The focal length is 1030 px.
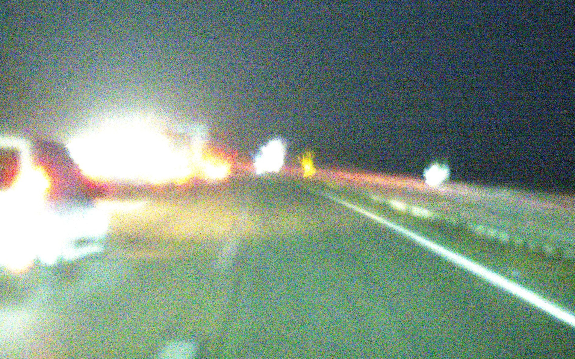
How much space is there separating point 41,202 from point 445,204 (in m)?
15.0

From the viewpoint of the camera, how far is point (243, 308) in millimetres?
10361

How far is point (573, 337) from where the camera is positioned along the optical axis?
9216mm

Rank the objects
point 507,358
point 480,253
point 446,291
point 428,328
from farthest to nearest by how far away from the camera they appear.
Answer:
point 480,253, point 446,291, point 428,328, point 507,358

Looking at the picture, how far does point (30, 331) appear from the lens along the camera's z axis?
9.13 meters

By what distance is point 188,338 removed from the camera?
901cm

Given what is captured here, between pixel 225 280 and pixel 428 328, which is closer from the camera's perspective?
pixel 428 328

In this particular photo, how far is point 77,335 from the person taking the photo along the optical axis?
8.90 metres

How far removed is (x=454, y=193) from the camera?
24.5m

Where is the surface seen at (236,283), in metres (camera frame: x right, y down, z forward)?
(-0.60, 1.29, 12.45)

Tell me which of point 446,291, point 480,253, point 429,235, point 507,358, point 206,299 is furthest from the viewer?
point 429,235

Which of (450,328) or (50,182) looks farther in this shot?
(50,182)

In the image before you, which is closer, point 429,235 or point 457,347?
point 457,347

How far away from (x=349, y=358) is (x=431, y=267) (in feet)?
22.8

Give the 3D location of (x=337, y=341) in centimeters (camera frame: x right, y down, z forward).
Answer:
(43, 138, 861)

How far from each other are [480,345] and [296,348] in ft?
5.20

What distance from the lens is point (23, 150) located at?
10490 mm

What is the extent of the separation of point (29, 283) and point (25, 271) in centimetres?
29

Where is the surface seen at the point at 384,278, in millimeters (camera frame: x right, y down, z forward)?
(1269, 1315, 13151)

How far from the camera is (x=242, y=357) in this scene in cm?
780

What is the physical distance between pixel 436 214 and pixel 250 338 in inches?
738

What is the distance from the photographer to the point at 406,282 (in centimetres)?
1282

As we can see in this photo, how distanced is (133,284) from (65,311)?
2234 millimetres
